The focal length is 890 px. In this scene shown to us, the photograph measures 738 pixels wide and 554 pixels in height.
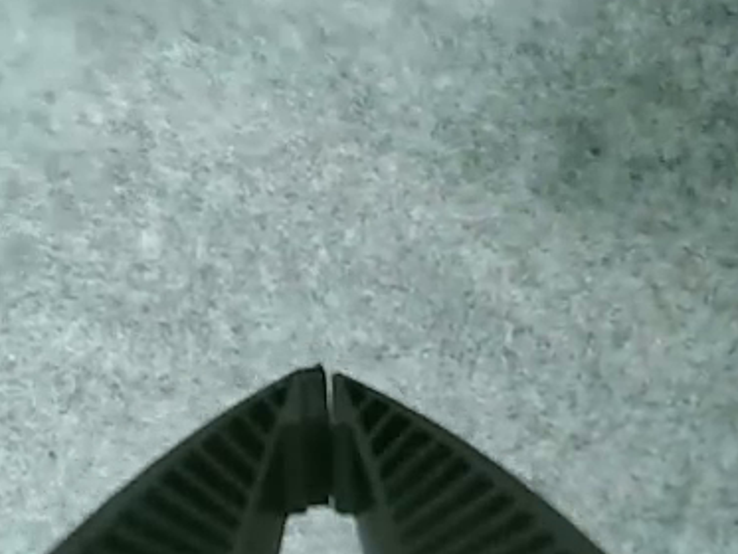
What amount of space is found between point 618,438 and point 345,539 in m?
0.070

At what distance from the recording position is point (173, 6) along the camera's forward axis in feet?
0.662

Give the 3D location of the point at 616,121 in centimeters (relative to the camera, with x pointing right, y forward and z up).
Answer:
(5.5, 19.7, 3.5)

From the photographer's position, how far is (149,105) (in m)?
0.206

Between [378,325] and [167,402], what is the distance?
5.5 centimetres

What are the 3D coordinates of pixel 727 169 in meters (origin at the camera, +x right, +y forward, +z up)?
(0.079, 0.197, 0.024)

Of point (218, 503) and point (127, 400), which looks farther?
point (127, 400)

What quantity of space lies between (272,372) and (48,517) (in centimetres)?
6.9

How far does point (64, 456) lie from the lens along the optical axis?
0.736 feet

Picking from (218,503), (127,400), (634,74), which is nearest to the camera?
(218,503)

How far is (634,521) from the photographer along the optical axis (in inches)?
8.41

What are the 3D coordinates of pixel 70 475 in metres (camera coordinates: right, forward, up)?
(-0.074, 0.225, -0.049)

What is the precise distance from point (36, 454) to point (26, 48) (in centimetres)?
9.8

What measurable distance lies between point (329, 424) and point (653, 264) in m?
0.106

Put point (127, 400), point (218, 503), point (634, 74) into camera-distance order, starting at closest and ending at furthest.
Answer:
point (218, 503) → point (634, 74) → point (127, 400)

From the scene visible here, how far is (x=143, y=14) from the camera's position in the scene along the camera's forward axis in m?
0.203

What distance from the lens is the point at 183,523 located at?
3.92 inches

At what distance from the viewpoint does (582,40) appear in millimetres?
195

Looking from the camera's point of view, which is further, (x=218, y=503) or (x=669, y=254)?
(x=669, y=254)

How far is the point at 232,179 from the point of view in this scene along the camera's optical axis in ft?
0.681

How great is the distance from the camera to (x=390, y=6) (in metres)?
0.198

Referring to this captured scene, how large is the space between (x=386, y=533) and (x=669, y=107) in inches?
5.24

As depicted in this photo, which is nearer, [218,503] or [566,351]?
[218,503]
